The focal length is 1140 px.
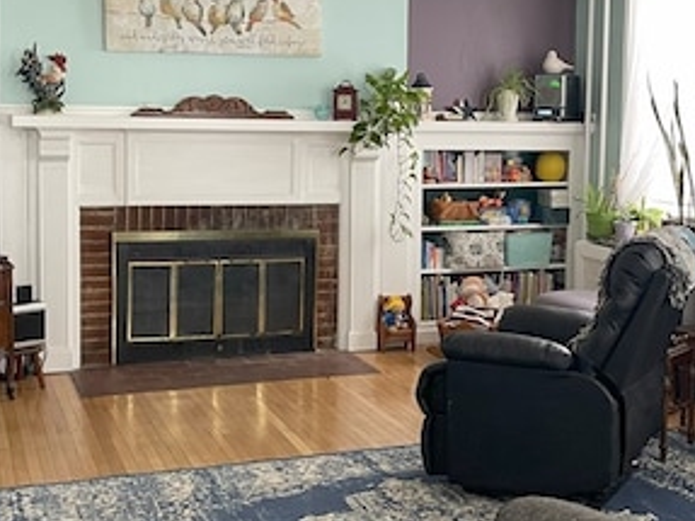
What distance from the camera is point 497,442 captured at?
165 inches

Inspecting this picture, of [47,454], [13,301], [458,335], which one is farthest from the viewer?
[13,301]

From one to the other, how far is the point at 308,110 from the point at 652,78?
82.3 inches

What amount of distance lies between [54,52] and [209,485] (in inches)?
117

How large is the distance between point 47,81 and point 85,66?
257 millimetres

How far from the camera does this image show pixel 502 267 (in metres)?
7.46

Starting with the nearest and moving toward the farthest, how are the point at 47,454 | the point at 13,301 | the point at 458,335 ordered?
1. the point at 458,335
2. the point at 47,454
3. the point at 13,301

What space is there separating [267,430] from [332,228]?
196 cm

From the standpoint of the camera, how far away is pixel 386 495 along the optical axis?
14.2 feet

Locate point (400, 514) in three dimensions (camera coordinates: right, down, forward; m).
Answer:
(0.19, 0.90, 4.12)

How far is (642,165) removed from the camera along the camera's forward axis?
6866 mm

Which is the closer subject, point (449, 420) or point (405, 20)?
point (449, 420)

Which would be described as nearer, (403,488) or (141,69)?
(403,488)

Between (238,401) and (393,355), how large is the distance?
4.54ft

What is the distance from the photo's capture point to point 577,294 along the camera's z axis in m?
5.88

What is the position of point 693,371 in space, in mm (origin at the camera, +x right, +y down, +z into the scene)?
(1519, 489, 4927)

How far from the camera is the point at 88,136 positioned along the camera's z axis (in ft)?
21.1

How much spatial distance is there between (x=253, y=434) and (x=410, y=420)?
75 cm

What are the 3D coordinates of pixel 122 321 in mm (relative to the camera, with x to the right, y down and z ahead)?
(-1266, 337, 6631)

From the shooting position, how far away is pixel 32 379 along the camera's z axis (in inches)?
247

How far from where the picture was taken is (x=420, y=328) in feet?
23.9

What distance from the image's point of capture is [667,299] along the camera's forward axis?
398 centimetres

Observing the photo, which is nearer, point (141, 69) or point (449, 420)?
point (449, 420)
